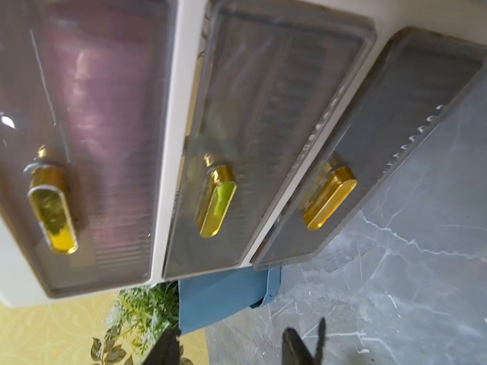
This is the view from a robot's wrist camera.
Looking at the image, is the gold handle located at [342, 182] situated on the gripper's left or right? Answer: Right.
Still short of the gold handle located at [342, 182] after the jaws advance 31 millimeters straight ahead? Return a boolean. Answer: True
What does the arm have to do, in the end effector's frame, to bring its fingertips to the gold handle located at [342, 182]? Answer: Right 64 millimeters / up 24 millimeters / forward 73 millimeters.
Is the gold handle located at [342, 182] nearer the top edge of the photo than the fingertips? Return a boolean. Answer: True.
